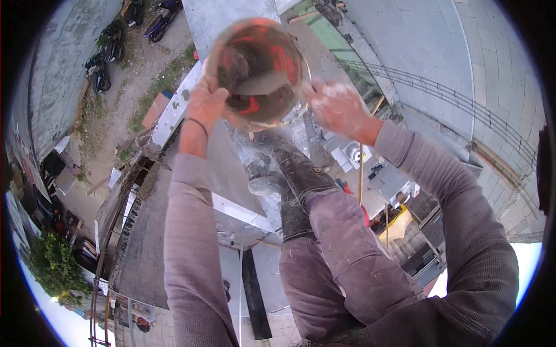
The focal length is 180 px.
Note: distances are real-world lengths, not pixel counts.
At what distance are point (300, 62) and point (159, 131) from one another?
2.002 ft

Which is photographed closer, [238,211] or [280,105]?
[280,105]

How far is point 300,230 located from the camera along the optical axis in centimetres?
60.0

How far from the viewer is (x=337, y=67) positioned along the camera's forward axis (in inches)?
93.01

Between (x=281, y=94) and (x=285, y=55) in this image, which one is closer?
(x=285, y=55)

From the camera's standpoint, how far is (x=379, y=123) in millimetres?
277

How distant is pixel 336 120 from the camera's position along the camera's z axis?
0.300 meters

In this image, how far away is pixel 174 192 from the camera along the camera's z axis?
0.758ft

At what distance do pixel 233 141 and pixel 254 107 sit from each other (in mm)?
221

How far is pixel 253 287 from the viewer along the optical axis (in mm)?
3314

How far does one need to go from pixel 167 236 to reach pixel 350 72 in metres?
4.555

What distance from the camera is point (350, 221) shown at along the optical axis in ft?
1.256

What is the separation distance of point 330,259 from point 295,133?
529mm

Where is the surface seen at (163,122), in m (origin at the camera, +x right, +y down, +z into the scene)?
(-0.474, -0.201, 0.598)

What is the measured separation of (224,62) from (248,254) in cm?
427.2

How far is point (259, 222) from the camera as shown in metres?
1.057

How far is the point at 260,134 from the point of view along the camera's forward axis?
2.128 feet

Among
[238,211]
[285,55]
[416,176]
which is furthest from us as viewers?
[238,211]

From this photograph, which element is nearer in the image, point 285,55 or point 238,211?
point 285,55

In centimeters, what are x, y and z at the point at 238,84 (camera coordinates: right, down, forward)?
(-13.7, -28.8, 53.1)

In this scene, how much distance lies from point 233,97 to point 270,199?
551 mm

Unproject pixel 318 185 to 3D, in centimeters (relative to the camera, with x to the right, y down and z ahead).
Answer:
(10.4, 3.9, 46.8)

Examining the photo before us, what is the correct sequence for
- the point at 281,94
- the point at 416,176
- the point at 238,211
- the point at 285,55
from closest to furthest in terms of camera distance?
the point at 416,176 → the point at 285,55 → the point at 281,94 → the point at 238,211
